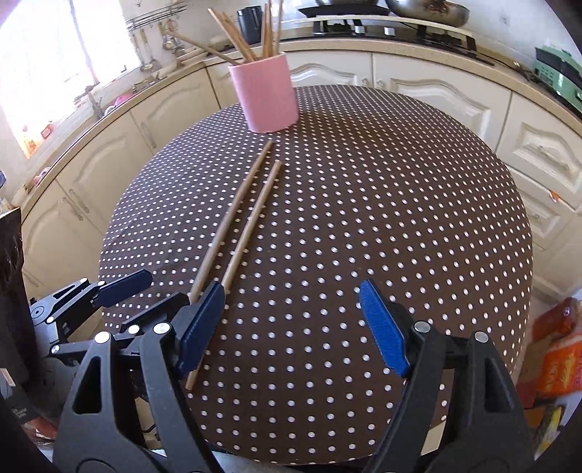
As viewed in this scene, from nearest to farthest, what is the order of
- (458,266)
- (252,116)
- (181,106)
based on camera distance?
(458,266)
(252,116)
(181,106)

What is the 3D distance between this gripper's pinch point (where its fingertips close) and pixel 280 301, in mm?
31

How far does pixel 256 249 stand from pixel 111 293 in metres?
0.133

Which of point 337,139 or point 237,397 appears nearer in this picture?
point 237,397

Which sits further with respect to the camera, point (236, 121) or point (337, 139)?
point (236, 121)

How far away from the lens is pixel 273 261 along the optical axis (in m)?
0.176

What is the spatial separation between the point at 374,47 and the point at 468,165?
473mm

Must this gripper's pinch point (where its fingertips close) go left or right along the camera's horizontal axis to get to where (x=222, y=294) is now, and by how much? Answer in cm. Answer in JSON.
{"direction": "left", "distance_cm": 3.7}

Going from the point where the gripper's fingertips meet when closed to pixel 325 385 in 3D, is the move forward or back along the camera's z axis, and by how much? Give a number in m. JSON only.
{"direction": "back", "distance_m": 0.019}

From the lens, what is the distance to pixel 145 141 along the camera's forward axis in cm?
79.2

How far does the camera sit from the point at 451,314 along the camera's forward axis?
11.8 cm

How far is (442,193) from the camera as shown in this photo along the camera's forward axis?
0.184m

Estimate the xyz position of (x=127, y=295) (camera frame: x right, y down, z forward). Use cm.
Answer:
(-14.1, 6.1, 14.5)

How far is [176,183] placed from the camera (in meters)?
0.274

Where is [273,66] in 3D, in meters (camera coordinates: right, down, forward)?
(-0.024, -0.202, 0.236)

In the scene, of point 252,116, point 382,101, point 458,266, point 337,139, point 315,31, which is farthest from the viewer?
point 315,31

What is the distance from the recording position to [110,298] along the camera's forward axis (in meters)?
0.131

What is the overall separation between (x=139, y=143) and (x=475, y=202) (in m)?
1.096

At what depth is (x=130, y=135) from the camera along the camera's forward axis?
71.9cm

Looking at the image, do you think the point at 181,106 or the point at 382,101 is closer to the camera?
the point at 382,101

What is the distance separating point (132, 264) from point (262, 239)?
153 mm

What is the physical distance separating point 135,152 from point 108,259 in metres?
0.807

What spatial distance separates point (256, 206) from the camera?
0.685 feet

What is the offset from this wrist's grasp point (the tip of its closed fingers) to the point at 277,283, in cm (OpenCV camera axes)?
(-1.2, 0.8, 3.1)

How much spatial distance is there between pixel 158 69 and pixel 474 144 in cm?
169.8

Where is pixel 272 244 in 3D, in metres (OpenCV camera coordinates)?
(-0.017, 0.017, 0.184)

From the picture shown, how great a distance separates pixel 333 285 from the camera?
0.499 ft
